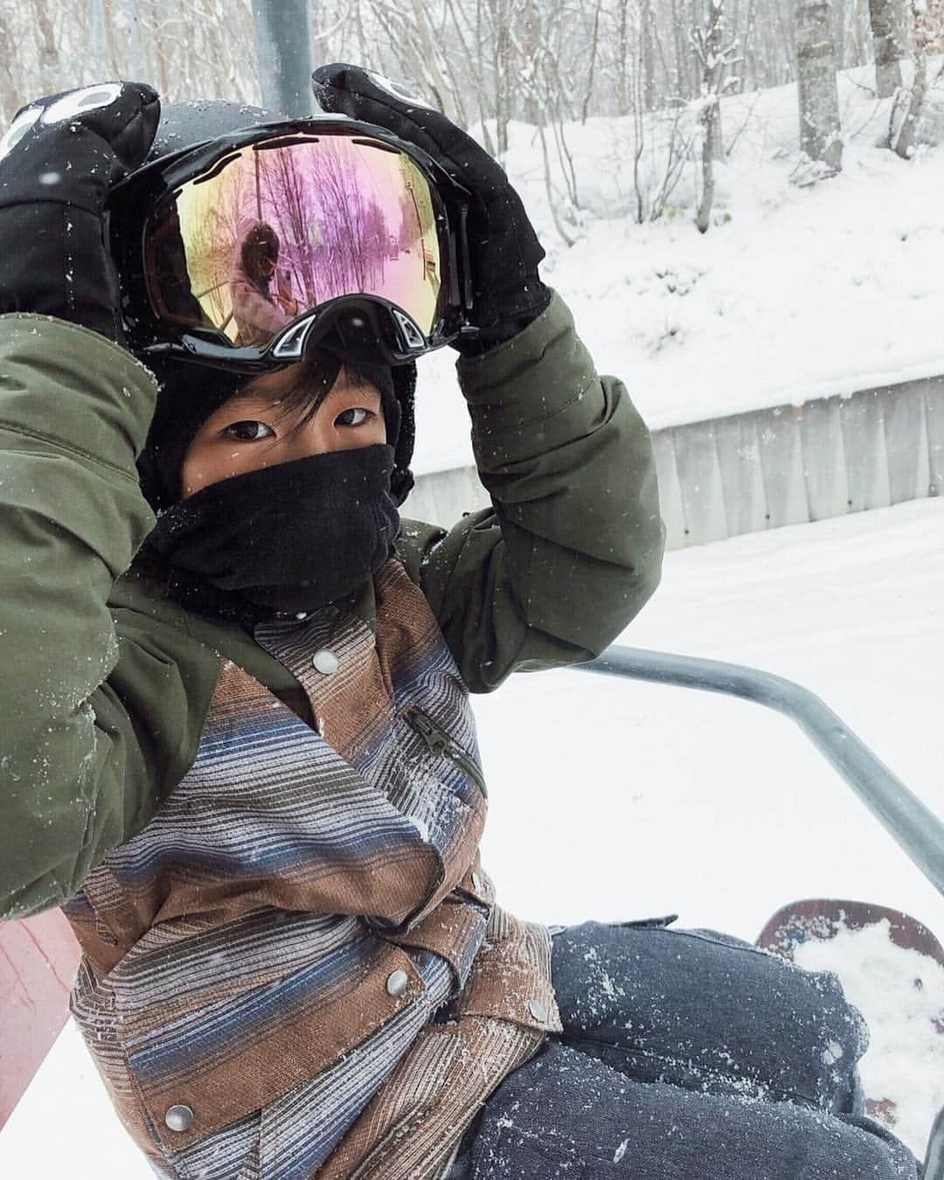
<question>Estimate how far from the lens the pink mirrored goggle lens at (296, 236) is. Answer in mm.</question>
<answer>Around 828 millimeters</answer>
<question>Please determine how far apart the black helmet at (221, 384) and the jacket cuff at (531, 391) are. Answer in mm.</question>
<answer>Around 181 millimeters</answer>
<question>Would pixel (58, 709) be farther from the viewpoint than the jacket cuff at (531, 391)? Answer yes or no.</question>
<answer>No</answer>
<question>Now find how far pixel (426, 965) is from the black glove at (477, 175). Answer in mm.</question>
<answer>Around 445 millimeters</answer>
